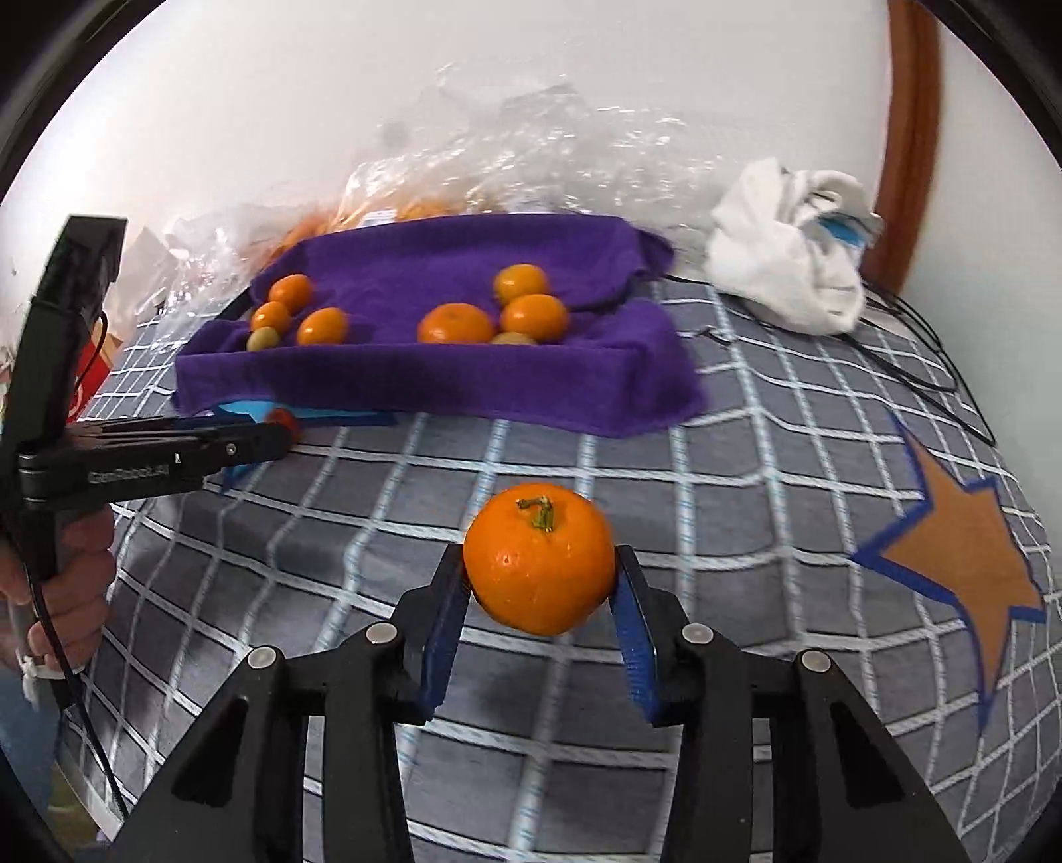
Query: Which way does the small yellow fruit at 267,336 slide in the picture if it's pulled away from the big mandarin at 539,555, right or left?
[A] left
[B] right
Result: A
Query: With sorted(objs, key=lambda o: -o.x), would the small yellow fruit at 267,336 appear before or after a detection at the image's centre column?
[A] after
[B] before
Result: A
Query: Someone ordered these by distance from the lens, farthest first: the small yellow fruit at 267,336, then the big mandarin at 539,555. Is that correct or wrong?
[A] correct
[B] wrong
Result: A
